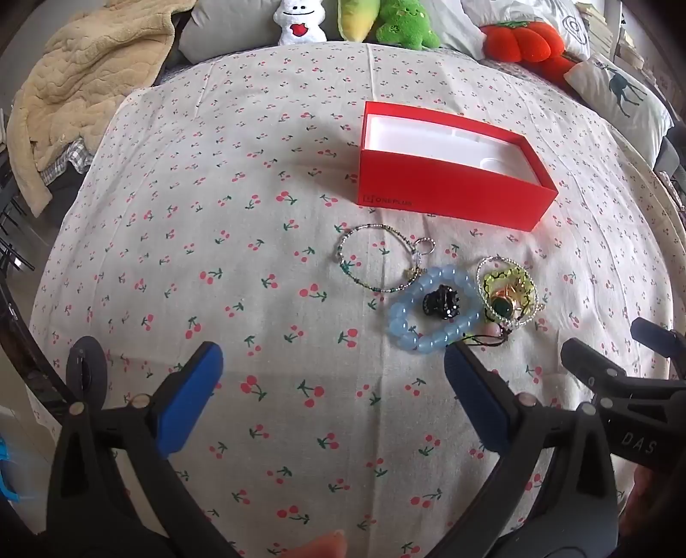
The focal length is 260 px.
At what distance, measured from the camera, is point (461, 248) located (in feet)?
0.592

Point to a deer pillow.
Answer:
(621,94)

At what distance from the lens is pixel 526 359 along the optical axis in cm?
13.4

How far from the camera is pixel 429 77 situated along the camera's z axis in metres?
0.300

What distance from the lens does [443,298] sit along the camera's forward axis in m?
0.158

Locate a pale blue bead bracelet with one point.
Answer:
(407, 330)

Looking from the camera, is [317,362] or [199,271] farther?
[199,271]

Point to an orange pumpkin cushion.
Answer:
(522, 41)

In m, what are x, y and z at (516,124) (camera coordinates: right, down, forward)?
(0.279, -0.221, 0.279)

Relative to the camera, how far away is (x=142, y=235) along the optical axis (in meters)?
0.203

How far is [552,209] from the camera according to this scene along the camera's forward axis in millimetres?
198

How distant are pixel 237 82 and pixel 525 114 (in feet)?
1.546

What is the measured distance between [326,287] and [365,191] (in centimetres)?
7.8

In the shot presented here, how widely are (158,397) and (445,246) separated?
7.57 inches

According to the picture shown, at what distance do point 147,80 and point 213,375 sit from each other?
32.76 inches

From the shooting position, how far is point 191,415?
0.237ft

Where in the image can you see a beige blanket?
(86, 86)

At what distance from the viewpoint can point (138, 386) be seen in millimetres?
137

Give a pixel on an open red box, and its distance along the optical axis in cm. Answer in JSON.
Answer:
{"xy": [450, 193], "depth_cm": 17.4}

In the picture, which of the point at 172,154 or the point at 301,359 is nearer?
the point at 301,359

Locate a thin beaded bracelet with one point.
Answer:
(355, 266)

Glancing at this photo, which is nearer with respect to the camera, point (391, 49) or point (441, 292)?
point (441, 292)

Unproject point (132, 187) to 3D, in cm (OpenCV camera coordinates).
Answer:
(-24.1, -10.1, 24.2)
